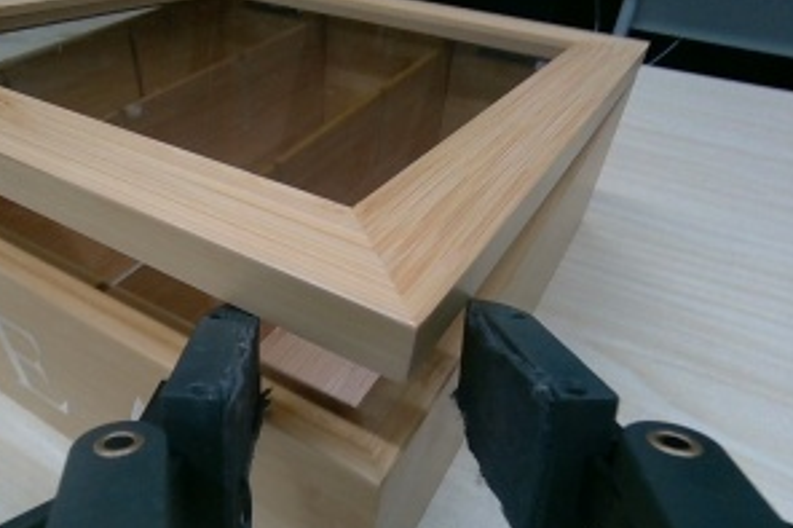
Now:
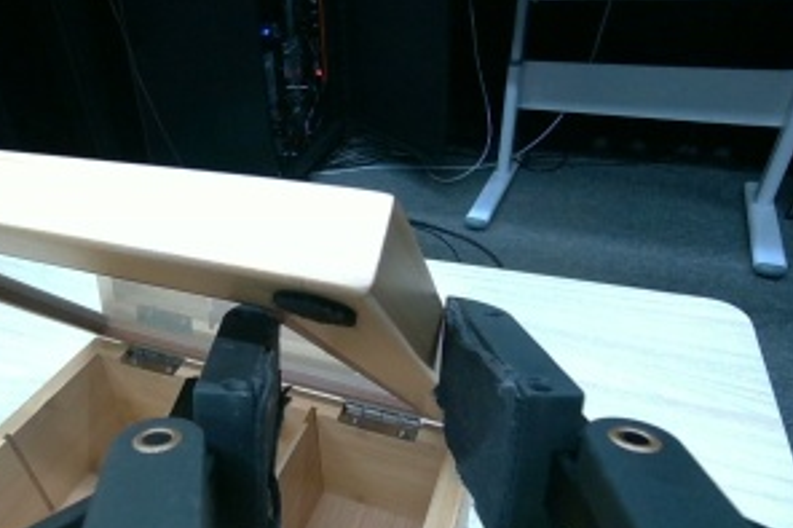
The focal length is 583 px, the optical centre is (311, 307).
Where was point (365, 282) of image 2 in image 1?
moved
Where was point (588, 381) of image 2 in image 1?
[721, 146]
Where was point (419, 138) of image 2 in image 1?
hidden
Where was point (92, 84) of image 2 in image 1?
out of view
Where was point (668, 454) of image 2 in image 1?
on the gripper
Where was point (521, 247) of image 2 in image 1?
hidden
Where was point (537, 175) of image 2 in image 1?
hidden
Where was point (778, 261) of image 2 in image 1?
out of view
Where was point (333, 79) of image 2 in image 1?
out of view
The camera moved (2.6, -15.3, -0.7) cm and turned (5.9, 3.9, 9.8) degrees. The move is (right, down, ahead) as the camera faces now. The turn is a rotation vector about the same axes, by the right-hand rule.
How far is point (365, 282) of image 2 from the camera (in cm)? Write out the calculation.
Match in image 1: it moved, so can't triangulate
Depth by eye ≈ 7.4 cm
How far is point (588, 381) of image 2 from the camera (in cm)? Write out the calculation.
Match in image 1: (721, 146)
Lens distortion: small
Corrected for the turn = (721, 146) rotated by (-5.9, -3.9, -9.8) degrees = (629, 155)
Disparity in y = 155 − 381 = -226 px
Pixels from centre = 155 − 307 = -152 px
Depth = (focal length × move down − pixels from centre × move ahead) ÷ disparity = (583 × (-15.3) − (-152) × (-0.7)) ÷ (-226) = (-8919.9 − 106.4) ÷ (-226) = -9026.3 ÷ (-226) = 39.9 cm
